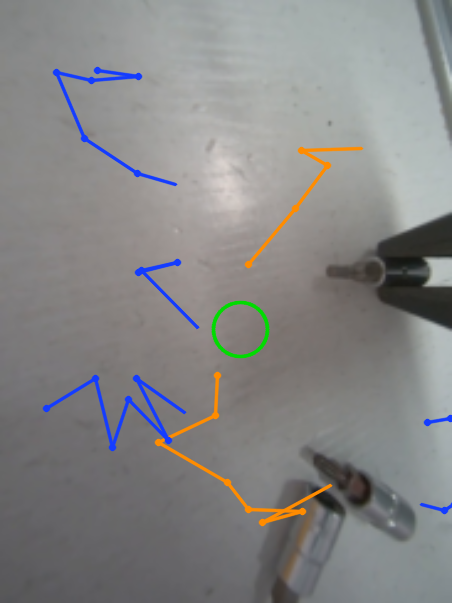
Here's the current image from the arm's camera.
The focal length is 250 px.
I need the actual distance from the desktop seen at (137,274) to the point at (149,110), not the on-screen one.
4.5 cm

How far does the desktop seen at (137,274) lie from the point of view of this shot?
6.6 cm

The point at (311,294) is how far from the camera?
8.2 cm

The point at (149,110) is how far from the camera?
6.8 cm

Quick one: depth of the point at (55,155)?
6.1 cm

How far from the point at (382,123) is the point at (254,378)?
10.7 cm

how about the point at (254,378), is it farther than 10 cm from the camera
nope

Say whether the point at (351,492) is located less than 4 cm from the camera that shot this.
nope

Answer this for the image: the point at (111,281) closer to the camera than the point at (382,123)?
yep

